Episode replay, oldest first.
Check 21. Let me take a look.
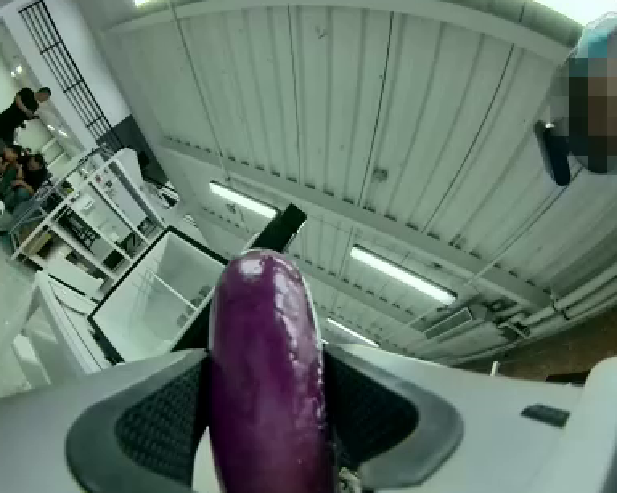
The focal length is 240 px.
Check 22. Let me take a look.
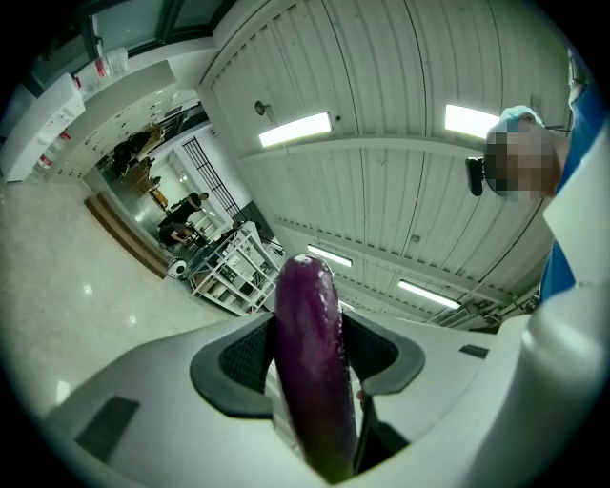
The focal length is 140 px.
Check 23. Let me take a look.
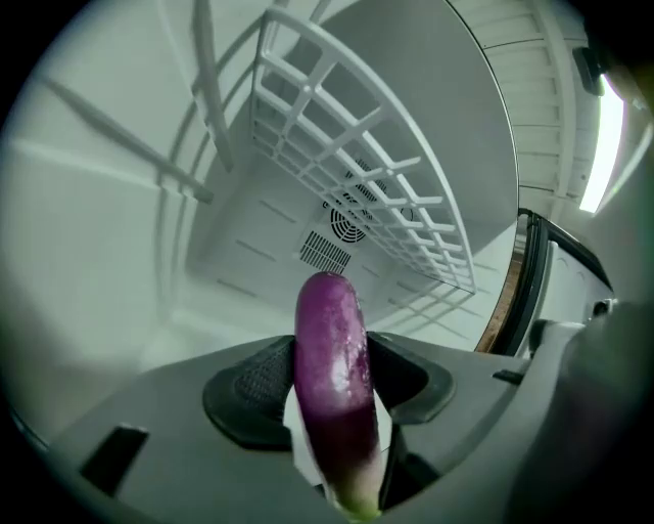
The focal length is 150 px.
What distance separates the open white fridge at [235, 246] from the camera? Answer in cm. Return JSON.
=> {"estimate_cm": 18.3}
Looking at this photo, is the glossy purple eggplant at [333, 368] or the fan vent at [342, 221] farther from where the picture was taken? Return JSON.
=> {"estimate": "fan vent"}
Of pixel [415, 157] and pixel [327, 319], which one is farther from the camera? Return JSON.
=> {"estimate": "pixel [415, 157]"}
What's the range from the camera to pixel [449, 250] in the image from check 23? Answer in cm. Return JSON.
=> {"estimate_cm": 13.6}
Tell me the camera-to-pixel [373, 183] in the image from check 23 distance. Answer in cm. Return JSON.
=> {"estimate_cm": 11.5}
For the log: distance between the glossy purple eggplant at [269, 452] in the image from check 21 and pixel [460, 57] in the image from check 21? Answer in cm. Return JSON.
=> {"estimate_cm": 185.0}
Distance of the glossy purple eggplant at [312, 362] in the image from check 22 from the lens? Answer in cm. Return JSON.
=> {"estimate_cm": 7.7}
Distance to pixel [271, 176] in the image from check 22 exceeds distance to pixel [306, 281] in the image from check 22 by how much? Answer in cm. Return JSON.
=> {"estimate_cm": 279.4}
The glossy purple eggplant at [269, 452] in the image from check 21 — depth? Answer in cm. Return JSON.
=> {"estimate_cm": 6.7}
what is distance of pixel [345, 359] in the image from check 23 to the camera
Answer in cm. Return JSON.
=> {"estimate_cm": 7.4}
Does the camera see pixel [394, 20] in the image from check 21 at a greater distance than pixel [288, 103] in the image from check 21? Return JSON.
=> {"estimate": false}
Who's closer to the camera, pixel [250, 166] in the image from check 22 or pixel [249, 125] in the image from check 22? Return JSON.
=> {"estimate": "pixel [249, 125] in the image from check 22"}
